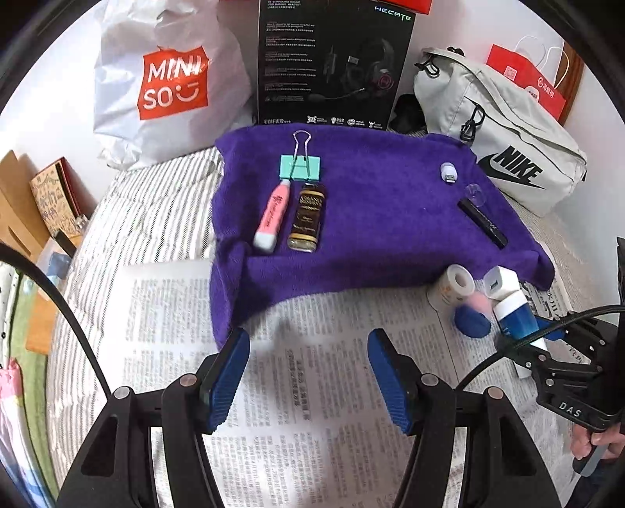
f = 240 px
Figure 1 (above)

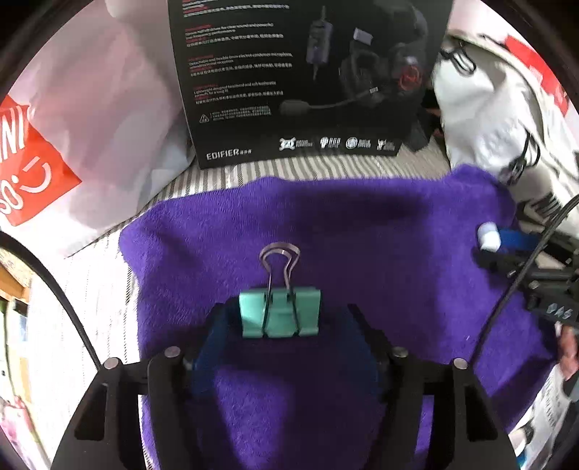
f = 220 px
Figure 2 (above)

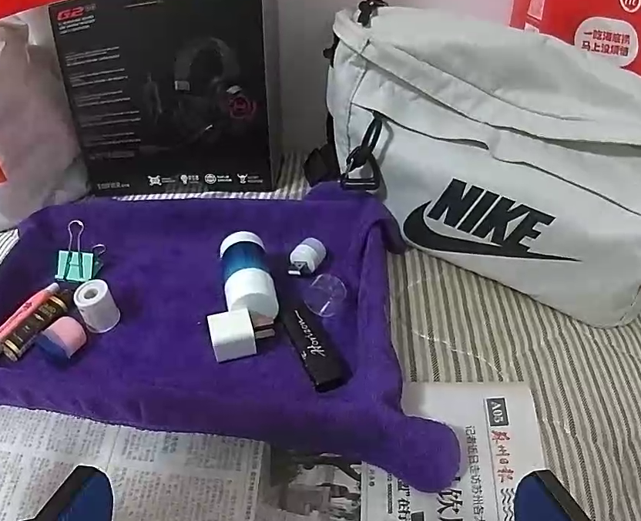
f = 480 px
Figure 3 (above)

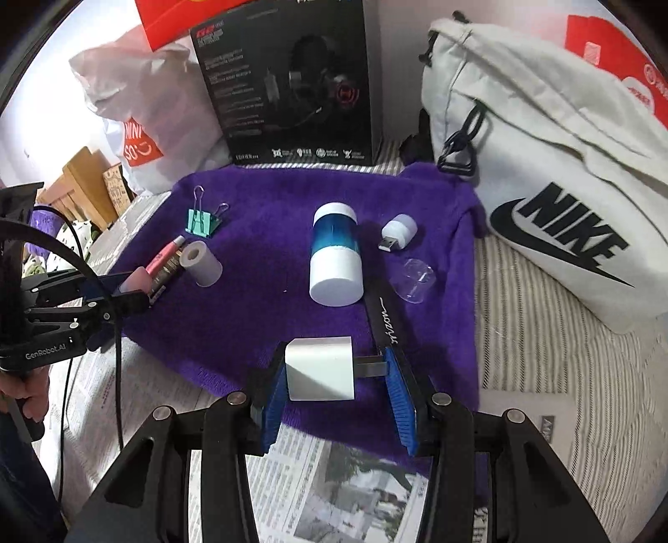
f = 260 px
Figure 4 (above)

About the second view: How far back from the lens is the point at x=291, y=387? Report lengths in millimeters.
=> The range from the camera to the point at x=291, y=387 is 104 millimetres.
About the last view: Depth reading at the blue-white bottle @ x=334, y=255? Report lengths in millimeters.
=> Looking through the camera, the blue-white bottle @ x=334, y=255 is about 165 millimetres away.
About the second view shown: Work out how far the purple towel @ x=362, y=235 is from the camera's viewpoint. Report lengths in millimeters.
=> The purple towel @ x=362, y=235 is at a depth of 147 millimetres.
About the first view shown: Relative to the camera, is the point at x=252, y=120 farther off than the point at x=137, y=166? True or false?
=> True.
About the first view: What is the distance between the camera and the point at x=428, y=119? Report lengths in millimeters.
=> The photo places the point at x=428, y=119 at a depth of 317 millimetres.
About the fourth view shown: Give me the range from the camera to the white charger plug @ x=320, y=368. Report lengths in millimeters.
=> The z-distance from the camera to the white charger plug @ x=320, y=368 is 102 millimetres.
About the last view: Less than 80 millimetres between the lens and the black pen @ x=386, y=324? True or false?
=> False.
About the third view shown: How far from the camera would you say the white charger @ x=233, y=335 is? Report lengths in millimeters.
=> From the lens, the white charger @ x=233, y=335 is about 301 millimetres away.
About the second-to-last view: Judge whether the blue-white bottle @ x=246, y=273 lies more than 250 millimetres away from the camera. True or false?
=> True.
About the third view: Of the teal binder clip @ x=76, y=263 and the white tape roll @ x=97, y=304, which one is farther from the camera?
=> Checking the white tape roll @ x=97, y=304 against the teal binder clip @ x=76, y=263, the farther from the camera turns out to be the teal binder clip.
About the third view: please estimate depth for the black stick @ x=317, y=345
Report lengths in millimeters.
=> Seen from the camera, the black stick @ x=317, y=345 lies at a depth of 311 millimetres.
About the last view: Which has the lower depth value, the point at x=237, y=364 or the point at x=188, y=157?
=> In the comparison between the point at x=237, y=364 and the point at x=188, y=157, the closer to the camera is the point at x=237, y=364.
